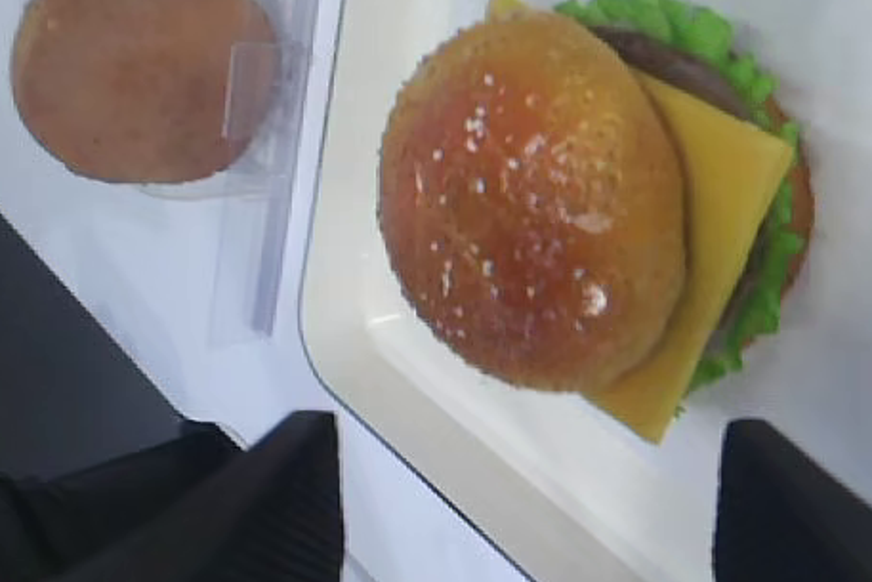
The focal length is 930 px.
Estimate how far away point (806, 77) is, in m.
0.232
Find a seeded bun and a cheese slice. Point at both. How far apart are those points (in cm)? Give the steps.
Seeded bun: pixel (533, 180), depth ≈ 19.8 cm
Cheese slice: pixel (737, 165), depth ≈ 19.7 cm
Offset across the image ≈ 4.3 cm
Depth offset = 19.8 - 19.7 = 0.1 cm
Straight-line distance = sqrt(offset across the image^2 + depth offset^2) = sqrt(4.3^2 + 0.1^2) = 4.3 cm
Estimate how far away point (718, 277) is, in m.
0.207
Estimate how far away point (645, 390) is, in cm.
22.5
